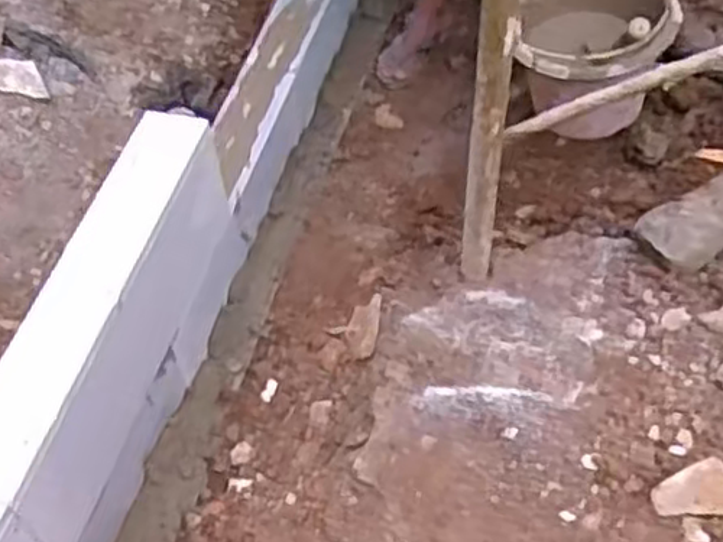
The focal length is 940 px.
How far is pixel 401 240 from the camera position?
165.1 centimetres

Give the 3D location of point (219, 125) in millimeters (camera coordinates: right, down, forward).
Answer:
(-246, -252, 1621)

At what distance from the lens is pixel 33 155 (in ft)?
5.611

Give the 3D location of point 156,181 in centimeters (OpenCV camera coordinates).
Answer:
(-27.3, -11.9, 124.6)

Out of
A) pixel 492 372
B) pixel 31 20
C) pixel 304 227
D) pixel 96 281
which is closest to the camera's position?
pixel 96 281

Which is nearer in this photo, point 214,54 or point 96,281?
point 96,281

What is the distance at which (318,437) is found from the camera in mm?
1435

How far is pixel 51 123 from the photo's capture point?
178.2 cm

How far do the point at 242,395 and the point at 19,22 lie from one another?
939 millimetres

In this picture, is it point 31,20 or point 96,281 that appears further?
point 31,20

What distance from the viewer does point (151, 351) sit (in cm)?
126.6

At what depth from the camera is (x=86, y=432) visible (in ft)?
3.675

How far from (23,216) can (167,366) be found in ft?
1.551

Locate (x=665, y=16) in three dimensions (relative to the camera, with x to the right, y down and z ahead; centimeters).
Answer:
(48.6, -40.7, 152.6)

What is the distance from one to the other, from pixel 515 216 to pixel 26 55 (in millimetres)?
1001

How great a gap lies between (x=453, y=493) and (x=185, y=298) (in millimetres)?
462

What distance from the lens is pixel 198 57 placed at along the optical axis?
2002 millimetres

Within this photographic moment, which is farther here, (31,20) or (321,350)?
(31,20)

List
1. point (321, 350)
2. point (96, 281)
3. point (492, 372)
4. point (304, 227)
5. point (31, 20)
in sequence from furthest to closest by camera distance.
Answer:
point (31, 20)
point (304, 227)
point (321, 350)
point (492, 372)
point (96, 281)

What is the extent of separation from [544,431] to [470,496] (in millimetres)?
132

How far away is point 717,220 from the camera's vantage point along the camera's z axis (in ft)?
4.723

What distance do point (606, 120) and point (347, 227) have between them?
19.48 inches

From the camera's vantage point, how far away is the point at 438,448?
129.7cm
